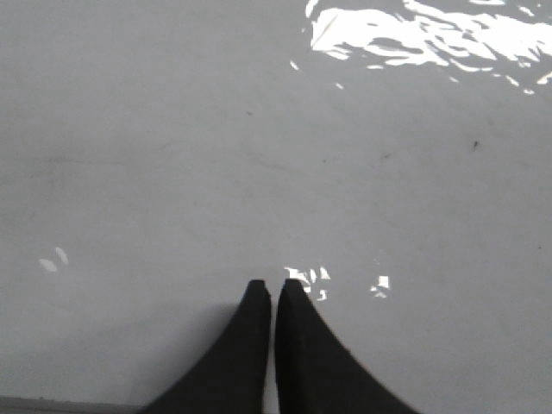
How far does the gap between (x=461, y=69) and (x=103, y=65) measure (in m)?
0.121

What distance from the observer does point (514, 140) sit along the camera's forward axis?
0.478 ft

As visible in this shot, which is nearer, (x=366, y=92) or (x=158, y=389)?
(x=158, y=389)

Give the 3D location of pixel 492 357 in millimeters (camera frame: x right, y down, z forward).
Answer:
(70, 54, 139)

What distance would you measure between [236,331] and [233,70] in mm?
89

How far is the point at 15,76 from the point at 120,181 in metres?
0.047

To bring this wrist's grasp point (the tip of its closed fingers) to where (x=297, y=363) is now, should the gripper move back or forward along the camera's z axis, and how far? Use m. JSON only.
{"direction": "back", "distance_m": 0.042}

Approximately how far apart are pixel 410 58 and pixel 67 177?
0.119 meters

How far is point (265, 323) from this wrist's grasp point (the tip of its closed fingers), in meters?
0.025

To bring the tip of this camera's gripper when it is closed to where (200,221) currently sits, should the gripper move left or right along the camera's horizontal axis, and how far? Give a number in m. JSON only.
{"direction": "left", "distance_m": 0.024}

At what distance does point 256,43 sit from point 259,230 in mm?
63

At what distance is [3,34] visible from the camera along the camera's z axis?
0.137m

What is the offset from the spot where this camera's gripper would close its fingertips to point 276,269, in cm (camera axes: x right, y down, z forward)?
(0.0, -0.8, 1.9)

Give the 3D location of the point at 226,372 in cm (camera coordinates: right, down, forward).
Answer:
(-0.8, 3.0, 7.1)

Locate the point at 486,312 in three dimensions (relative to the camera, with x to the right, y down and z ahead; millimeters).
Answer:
(68, 40, 139)

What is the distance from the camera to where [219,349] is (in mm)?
78

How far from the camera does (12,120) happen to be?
5.29 inches

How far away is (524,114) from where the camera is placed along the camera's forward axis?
0.481ft

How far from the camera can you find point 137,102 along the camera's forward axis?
0.138 m

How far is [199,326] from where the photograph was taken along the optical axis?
0.427 feet

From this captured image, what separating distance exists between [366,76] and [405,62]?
0.015m

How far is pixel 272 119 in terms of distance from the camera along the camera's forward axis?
0.141 metres

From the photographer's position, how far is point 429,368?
13.7 cm
